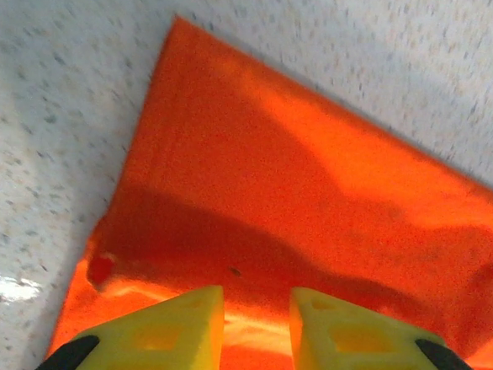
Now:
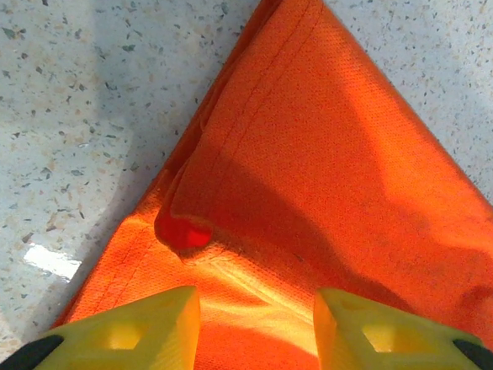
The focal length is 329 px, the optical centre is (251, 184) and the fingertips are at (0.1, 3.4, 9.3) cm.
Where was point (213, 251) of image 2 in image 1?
[119, 283]
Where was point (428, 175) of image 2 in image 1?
[384, 164]
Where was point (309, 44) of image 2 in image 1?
[206, 77]
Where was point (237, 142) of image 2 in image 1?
[160, 178]
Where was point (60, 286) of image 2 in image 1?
[39, 335]
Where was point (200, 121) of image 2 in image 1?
[125, 166]
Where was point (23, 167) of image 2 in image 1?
out of view
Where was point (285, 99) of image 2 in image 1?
[199, 129]
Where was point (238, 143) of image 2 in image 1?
[161, 178]
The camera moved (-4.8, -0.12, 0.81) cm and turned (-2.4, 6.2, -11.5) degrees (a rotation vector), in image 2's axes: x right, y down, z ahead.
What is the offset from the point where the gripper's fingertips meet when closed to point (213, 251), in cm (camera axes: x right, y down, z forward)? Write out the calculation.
Same point in image 1: (119, 283)
Lens distortion: small
With the camera's turn undone = (119, 283) rotated by (2.4, -6.2, 11.5) degrees = (61, 240)
Parallax in x = 61 - 213 = -152 px
Pixels from centre = 61 - 251 = -190 px
Depth = (focal length * move right - pixels from centre * move ahead) / parallax = (329 * (-4.8) - (-190) * 0.81) / (-152) = (-1579.2 - (-153.9)) / (-152) = -1425.3 / (-152) = 9.4 cm
Right of the camera = (x - centre x) * depth / focal length = (213 - 251) * 9.4 / 329 = -1.1 cm
Down from the camera = (y - centre y) * depth / focal length = (251 - 184) * 9.4 / 329 = 1.9 cm
Offset = (right, down, depth) - fingertips = (-1.1, 1.9, 9.4) - (0.1, 3.4, 9.3) = (-1.2, -1.5, 0.1) cm
If I closed now, would that point be between the fingertips? maybe
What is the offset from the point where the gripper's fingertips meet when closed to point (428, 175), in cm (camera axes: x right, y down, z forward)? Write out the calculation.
Same point in image 1: (384, 164)
Lens distortion: small
With the camera's turn undone = (384, 164) rotated by (2.4, -6.2, 11.5) degrees = (347, 174)
Parallax in x = 347 - 428 = -81 px
Pixels from centre = 347 - 251 = 96 px
Depth = (focal length * move right - pixels from centre * move ahead) / parallax = (329 * (-4.8) - 96 * 0.81) / (-81) = (-1579.2 - 77.76) / (-81) = -1656.96 / (-81) = 20.5 cm
Right of the camera ≈ 11.2 cm
Down from the camera ≈ -0.5 cm
Offset = (right, down, depth) - fingertips = (11.2, -0.5, 20.5) - (0.1, 3.4, 9.3) = (11.1, -3.9, 11.2) cm
If I closed now, would that point be between the fingertips? no
